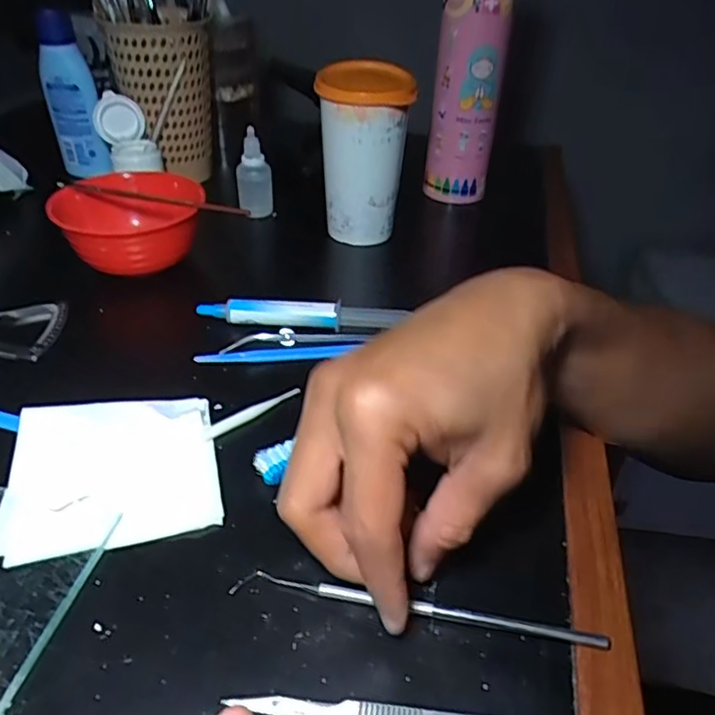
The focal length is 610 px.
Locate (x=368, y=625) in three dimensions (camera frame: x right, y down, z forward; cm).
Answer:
(0.4, 11.0, 24.8)

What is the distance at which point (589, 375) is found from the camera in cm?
28.3

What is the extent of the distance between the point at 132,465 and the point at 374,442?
15.6cm

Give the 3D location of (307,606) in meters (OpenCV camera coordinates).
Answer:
(-0.021, 0.105, 0.255)

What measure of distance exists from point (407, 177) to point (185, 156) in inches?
8.33

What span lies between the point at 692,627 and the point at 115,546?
44.77 inches

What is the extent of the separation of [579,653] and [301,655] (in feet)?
0.358

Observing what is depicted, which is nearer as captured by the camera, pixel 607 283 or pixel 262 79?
pixel 262 79

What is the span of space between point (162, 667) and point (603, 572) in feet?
0.622

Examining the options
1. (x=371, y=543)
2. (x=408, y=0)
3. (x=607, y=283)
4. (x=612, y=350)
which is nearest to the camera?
(x=371, y=543)

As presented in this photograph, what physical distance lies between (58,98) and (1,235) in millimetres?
143

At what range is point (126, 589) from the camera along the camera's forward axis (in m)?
0.258

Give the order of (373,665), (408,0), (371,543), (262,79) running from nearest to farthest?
(371,543), (373,665), (408,0), (262,79)

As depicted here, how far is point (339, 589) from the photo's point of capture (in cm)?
25.6

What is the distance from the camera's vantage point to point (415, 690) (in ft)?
0.744

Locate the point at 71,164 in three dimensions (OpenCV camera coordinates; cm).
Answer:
(-28.1, -18.9, 59.5)

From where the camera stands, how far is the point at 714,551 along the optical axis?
114.2 cm

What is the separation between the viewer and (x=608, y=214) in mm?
903

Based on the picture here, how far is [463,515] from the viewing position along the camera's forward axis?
23.5 centimetres

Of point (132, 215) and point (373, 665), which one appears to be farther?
point (132, 215)

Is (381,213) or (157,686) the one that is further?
(381,213)

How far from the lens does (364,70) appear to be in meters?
0.477

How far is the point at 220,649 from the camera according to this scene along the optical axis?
0.778 ft
